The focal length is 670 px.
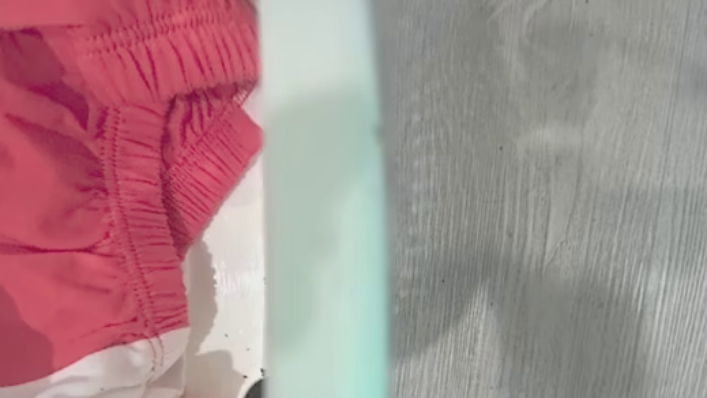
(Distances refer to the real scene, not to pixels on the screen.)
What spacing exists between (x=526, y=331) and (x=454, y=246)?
0.07 m

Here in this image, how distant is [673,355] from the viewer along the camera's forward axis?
1.364ft

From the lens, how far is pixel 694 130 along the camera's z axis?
41.0 centimetres

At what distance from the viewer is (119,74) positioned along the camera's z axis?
0.533 ft

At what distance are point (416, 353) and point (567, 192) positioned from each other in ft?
0.44

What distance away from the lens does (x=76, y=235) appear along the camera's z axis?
167 mm

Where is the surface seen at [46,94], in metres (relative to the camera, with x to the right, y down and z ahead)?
(-0.077, -0.026, 0.167)

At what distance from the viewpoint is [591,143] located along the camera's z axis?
417 mm

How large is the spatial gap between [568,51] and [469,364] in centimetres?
19.7

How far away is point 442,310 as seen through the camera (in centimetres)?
42.8

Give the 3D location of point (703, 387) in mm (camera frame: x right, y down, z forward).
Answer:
(214, 116, 415)

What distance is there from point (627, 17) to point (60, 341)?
36.6 centimetres

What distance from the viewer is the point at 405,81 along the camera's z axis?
0.42 meters

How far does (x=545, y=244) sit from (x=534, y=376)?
8.4 centimetres

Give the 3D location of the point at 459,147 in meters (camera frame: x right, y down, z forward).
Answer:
(0.064, -0.030, 0.425)

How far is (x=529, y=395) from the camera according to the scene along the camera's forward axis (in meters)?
0.42

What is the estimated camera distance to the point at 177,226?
187mm

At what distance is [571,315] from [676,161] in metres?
0.11
